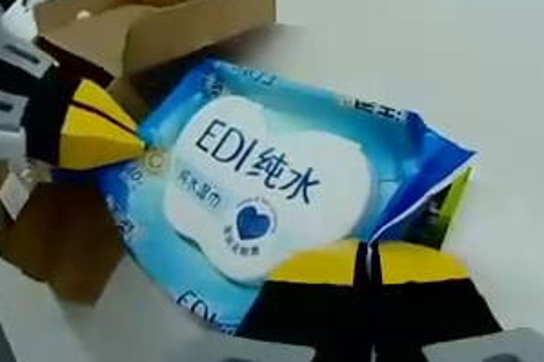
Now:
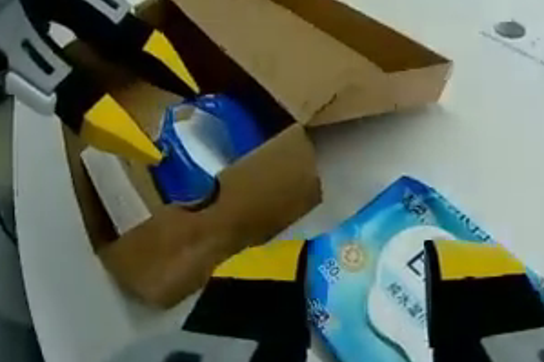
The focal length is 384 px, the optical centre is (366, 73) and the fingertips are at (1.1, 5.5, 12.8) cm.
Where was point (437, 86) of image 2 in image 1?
[266, 7]
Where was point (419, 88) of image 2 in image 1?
[235, 11]
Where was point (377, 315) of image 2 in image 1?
[172, 210]
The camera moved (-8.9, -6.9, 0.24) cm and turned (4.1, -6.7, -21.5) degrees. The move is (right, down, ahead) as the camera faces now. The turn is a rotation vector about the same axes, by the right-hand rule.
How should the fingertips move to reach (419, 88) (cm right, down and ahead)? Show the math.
Match in image 1: (235, 11)
Lens distortion: small
Corrected for the turn = (235, 11) rotated by (-4.1, 6.7, 21.5) degrees = (309, 6)
Shift in x = 309 − 419 = -110 px
Pixels from centre = 309 − 366 = -57 px
Depth = (focal length × move right − pixels from centre × move ahead) ÷ shift = (384 × (-8.9) − (-57) × 0.24) ÷ (-110) = (-3417.6 − (-13.68)) ÷ (-110) = -3403.92 ÷ (-110) = 30.9 cm
Right of the camera = (x − centre x) × depth ÷ focal length = (419 − 366) × 30.9 ÷ 384 = 4.3 cm
Down from the camera = (y − centre y) × depth ÷ focal length = (88 − 73) × 30.9 ÷ 384 = 1.2 cm
From the fingertips = (right, down, depth) − fingertips = (4.3, 1.2, 30.9) − (1.1, 5.5, 12.8) = (3.2, -4.3, 18.1) cm
Is that point where the fingertips would close? no
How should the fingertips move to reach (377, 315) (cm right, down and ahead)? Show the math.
Match in image 1: (172, 210)
Lens distortion: too large to triangulate
Estimated depth ≈ 18.1 cm
Right of the camera ≈ 0.6 cm
Down from the camera ≈ 13.3 cm
From the fingertips = (right, down, depth) − fingertips = (0.6, 13.3, 18.1) − (1.1, 5.5, 12.8) = (-0.5, 7.8, 5.3) cm
Is that point where the fingertips would close? no
